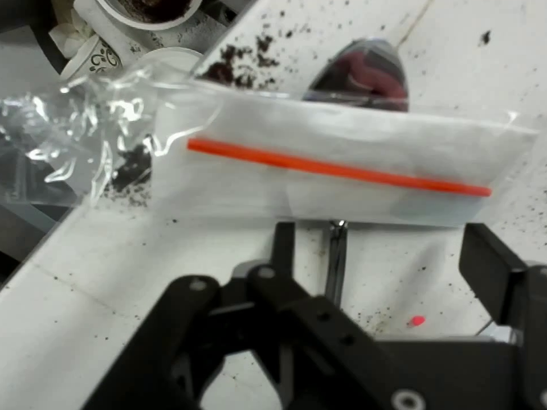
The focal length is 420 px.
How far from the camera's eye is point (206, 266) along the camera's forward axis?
0.177 meters

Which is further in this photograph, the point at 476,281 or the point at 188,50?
the point at 188,50

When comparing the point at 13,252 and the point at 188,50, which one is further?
the point at 13,252

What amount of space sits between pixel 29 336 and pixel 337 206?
0.143 metres

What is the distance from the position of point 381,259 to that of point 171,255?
90 mm

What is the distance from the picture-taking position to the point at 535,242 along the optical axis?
18.7cm

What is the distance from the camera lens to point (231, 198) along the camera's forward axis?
0.466ft

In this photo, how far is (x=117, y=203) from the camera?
0.162 metres

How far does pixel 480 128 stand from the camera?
0.134 m

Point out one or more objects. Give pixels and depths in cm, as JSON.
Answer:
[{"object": "red strip", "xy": [333, 168], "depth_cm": 13.5}]

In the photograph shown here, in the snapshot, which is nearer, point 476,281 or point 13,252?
point 476,281

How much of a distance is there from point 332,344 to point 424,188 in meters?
0.083

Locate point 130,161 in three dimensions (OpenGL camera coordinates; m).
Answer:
(-0.051, 0.016, -0.155)

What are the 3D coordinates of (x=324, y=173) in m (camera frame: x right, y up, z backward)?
(0.017, 0.010, -0.135)

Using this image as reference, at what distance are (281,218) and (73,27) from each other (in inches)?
23.93

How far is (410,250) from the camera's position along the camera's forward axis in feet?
0.599

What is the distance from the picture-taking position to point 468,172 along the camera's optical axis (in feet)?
0.477

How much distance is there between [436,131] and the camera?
13.2cm
